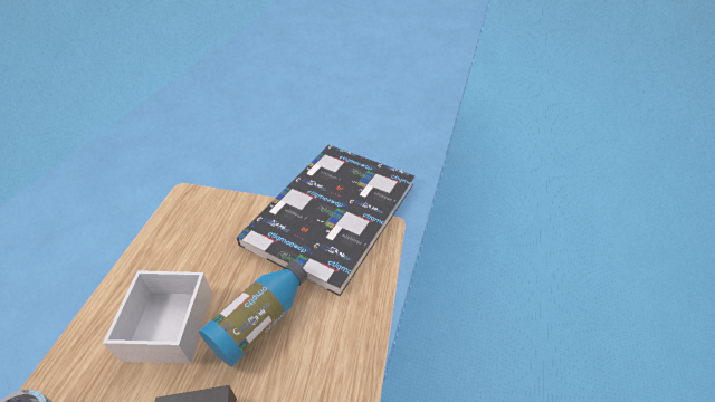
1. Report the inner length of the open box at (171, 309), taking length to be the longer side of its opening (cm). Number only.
8.2
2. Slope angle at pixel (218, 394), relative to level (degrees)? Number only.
0
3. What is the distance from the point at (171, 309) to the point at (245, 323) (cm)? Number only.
12.2
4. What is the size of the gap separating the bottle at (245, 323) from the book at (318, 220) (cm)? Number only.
0.5
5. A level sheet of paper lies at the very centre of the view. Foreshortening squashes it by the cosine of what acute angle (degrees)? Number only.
45
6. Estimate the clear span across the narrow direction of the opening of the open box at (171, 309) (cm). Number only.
7.1
